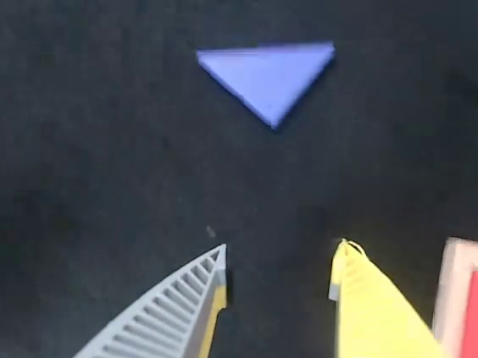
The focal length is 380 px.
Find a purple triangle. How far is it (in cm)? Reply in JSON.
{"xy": [268, 74], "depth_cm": 19.0}
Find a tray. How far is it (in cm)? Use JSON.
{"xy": [448, 271], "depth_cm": 18.5}
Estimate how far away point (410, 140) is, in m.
0.19
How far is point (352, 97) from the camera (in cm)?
19.1
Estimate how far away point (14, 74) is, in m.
0.19
